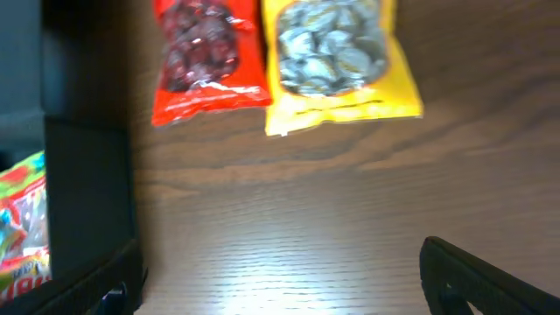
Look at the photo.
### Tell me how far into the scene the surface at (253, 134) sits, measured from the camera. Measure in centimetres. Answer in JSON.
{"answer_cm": 24.7}

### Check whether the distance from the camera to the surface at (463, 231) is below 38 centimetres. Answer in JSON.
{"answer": true}

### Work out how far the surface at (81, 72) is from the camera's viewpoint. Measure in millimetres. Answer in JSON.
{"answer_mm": 312}

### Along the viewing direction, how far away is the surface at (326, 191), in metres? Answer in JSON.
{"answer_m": 0.226}

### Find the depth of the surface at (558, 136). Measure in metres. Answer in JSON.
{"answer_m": 0.182}

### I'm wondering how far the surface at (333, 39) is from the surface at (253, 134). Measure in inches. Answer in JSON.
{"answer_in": 3.9}

